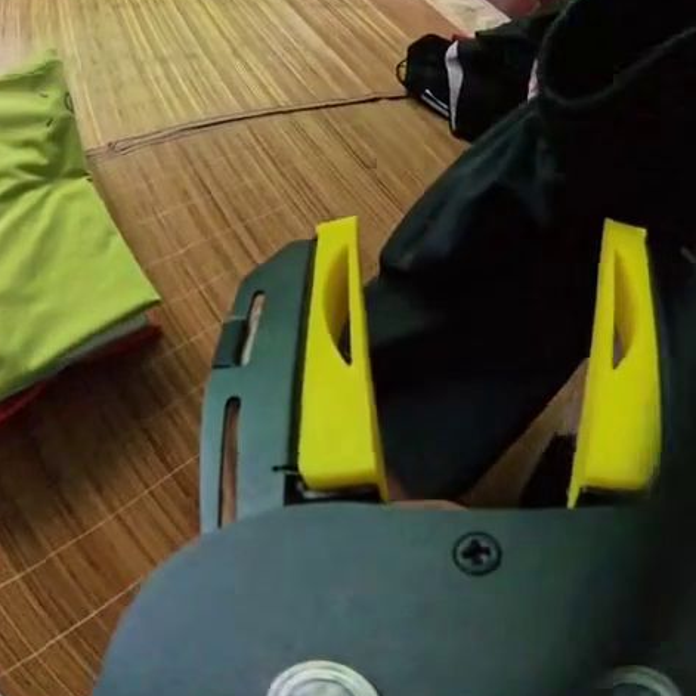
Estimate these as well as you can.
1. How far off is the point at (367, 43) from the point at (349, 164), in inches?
23.6 in
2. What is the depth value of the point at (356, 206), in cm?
76.4 cm
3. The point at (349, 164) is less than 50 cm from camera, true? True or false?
False
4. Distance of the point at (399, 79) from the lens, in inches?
40.3 in
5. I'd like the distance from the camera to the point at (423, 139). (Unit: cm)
94.6 cm
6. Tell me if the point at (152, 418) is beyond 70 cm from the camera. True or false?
False
